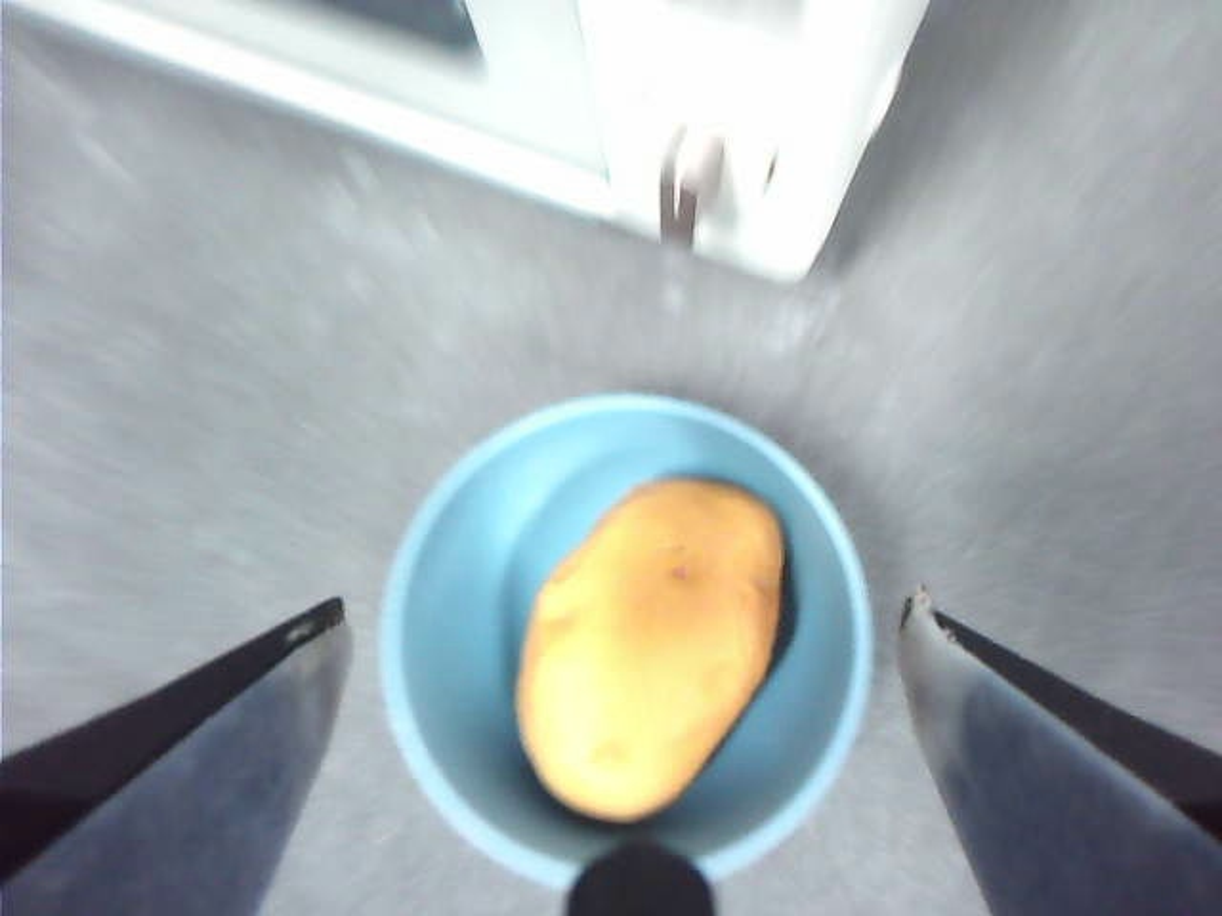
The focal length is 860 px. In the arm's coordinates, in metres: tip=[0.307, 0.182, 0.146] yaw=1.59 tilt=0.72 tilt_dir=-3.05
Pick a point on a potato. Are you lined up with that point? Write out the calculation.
Potato: at (652, 630)
Spot straight below the gripper: (643, 674)
Gap right in the picture: about 0.001 m
Gap up in the picture: about 0.011 m
Picture right, in the arm's axes = (cos(yaw), sin(yaw)) = (cos(1.59), sin(1.59)) = (-0.019, 1.000)
Picture up, in the arm's axes = (-sin(yaw), cos(yaw)) = (-1.000, -0.019)
Move = gap right * picture right + gap up * picture up = 0.001 * (-0.019, 1.000) + 0.011 * (-1.000, -0.019) = (-0.011, 0.001) m
Target = tip + move = (0.307, 0.182) + (-0.011, 0.001) = (0.296, 0.183) m
Length of the move = sqrt((-0.011)^2 + 0.001^2) = 0.011 m
Lined up (within 0.02 m)? 0.011 < 0.02, so yes
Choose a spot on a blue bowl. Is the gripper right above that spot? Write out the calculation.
Blue bowl: at (527, 495)
Spot straight below the gripper: (643, 674)
Gap right in the picture: about -0.035 m
Gap up in the picture: about 0.054 m
Picture right, in the arm's axes = (cos(yaw), sin(yaw)) = (cos(1.59), sin(1.59)) = (-0.019, 1.000)
Picture up, in the arm's axes = (-sin(yaw), cos(yaw)) = (-1.000, -0.019)
Move = gap right * picture right + gap up * picture up = -0.035 * (-0.019, 1.000) + 0.054 * (-1.000, -0.019) = (-0.053, -0.036) m
Target = tip + move = (0.307, 0.182) + (-0.053, -0.036) = (0.254, 0.146) m
Length of the move = sqrt((-0.053)^2 + (-0.036)^2) = 0.064 m
Lined up (within 0.02 m)? 0.064 >= 0.02, so no
